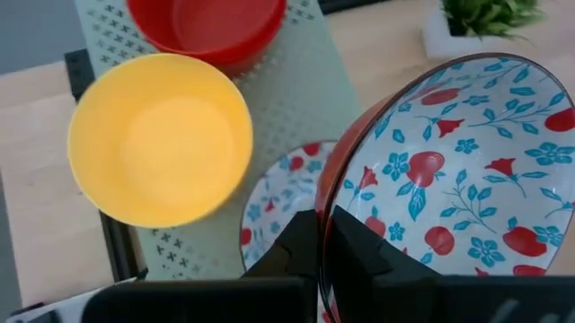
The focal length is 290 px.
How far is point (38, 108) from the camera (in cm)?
37.5
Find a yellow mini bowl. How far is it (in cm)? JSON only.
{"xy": [160, 138], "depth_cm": 21.3}
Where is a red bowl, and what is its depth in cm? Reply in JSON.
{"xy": [220, 31], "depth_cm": 26.1}
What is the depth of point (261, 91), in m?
0.26
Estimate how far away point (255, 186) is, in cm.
18.9
